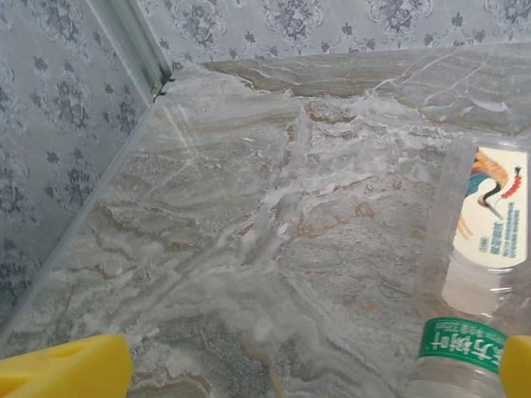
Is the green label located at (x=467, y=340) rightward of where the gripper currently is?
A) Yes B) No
A
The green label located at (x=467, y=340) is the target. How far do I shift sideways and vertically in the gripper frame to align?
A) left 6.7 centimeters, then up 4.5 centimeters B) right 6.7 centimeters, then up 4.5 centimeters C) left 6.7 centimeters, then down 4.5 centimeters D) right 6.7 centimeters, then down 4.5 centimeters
D
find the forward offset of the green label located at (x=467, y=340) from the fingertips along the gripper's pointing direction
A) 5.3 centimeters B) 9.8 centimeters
A
